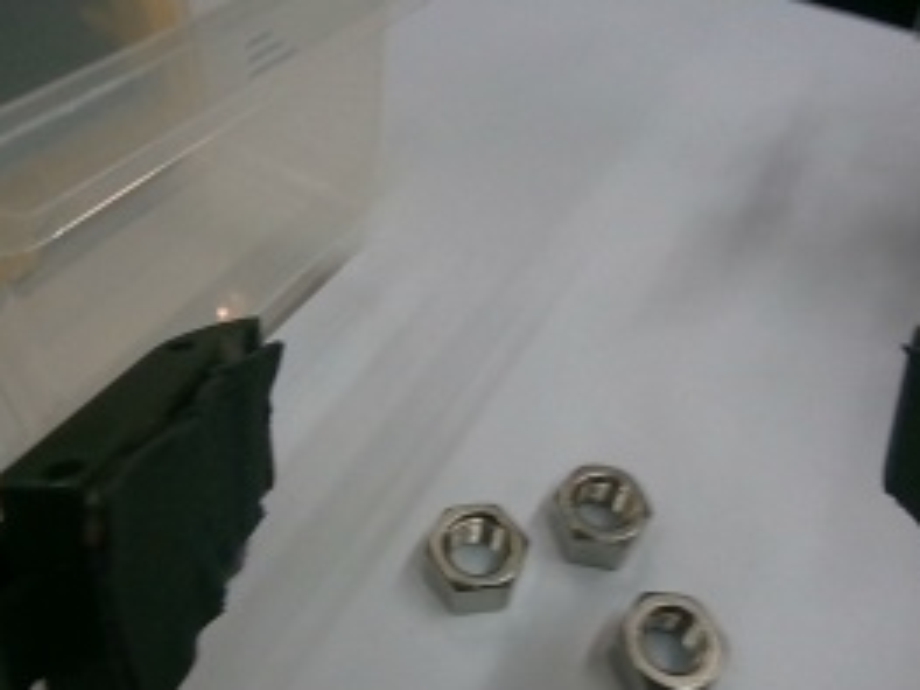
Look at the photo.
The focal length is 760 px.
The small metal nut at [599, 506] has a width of 2.2 centimetres.
